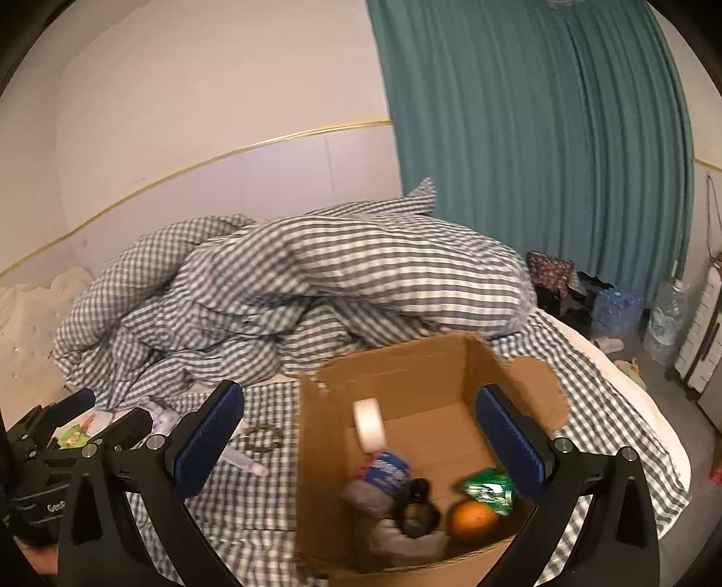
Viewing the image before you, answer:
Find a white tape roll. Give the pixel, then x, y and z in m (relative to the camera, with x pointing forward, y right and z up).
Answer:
(369, 424), at (0.348, 0.011, -0.162)

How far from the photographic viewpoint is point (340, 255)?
0.413 metres

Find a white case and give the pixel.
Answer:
(699, 352)

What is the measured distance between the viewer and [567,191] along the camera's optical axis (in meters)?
1.483

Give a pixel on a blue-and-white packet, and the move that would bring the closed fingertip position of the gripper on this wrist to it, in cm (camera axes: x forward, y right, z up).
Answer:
(383, 471), offset (16.7, 2.7, -16.9)

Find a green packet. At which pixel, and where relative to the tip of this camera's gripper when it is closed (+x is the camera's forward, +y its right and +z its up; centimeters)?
(490,490), offset (11.3, 14.8, -18.0)

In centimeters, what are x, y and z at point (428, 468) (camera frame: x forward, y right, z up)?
(34.3, 9.8, -23.8)

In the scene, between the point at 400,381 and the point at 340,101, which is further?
the point at 340,101

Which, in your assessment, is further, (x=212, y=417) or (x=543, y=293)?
(x=543, y=293)

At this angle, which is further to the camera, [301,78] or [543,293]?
[543,293]

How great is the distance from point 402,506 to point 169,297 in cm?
65.5

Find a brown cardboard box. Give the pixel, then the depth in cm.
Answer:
(319, 452), 29.8 cm

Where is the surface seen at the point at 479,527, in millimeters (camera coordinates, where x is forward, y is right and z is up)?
(214, 132, -250)

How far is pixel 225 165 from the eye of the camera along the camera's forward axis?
111.7 cm

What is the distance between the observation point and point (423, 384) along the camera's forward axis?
40.9cm

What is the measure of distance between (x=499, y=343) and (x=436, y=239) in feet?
0.822

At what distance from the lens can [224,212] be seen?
122.4 centimetres

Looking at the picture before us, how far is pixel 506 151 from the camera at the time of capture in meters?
1.347

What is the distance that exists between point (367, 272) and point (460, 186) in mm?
1296

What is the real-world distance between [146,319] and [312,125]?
1089 millimetres

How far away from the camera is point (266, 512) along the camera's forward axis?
31.2 cm

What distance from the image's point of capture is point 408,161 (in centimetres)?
129.2

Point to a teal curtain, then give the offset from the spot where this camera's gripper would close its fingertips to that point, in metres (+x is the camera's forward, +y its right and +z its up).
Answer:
(542, 158), offset (1.250, 1.206, 0.998)
